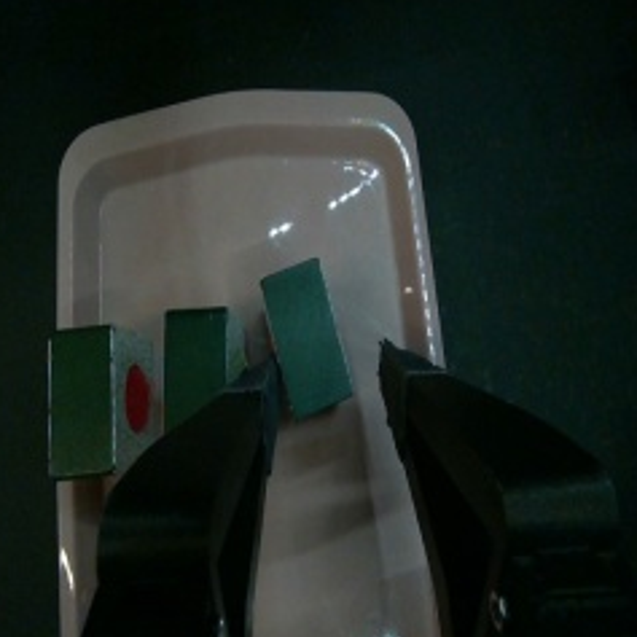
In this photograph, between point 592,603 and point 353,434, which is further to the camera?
point 353,434

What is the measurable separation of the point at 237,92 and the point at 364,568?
0.14 meters

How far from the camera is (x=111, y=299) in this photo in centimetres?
16.2

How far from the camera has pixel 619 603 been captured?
6.6cm

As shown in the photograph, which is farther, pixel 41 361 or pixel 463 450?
pixel 41 361

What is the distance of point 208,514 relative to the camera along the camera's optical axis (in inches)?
2.77

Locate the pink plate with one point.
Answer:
(127, 181)

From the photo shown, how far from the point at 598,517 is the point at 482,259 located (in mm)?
107

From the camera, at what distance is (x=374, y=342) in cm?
16.4

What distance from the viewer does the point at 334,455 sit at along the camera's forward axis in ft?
0.52

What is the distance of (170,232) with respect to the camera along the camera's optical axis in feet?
0.55

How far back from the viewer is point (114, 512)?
70mm

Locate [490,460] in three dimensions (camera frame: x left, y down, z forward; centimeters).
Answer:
(-3.2, 2.0, 7.8)

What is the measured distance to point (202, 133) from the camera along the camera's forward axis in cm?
16.3

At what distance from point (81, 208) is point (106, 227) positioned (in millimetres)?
10

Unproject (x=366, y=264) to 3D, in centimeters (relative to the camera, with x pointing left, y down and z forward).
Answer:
(-1.9, -1.6, 16.9)

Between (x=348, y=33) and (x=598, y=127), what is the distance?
11.0 centimetres
